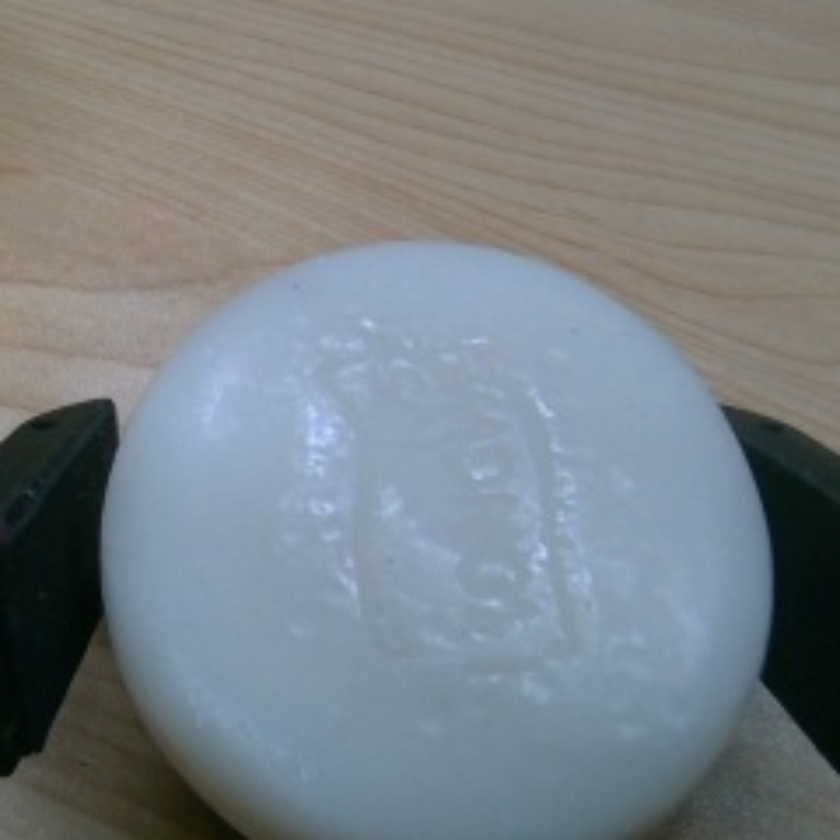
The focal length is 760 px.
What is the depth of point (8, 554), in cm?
6.4
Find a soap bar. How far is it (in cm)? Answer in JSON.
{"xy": [442, 540], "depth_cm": 6.1}
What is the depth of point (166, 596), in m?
0.061
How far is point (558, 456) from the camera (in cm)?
6.4
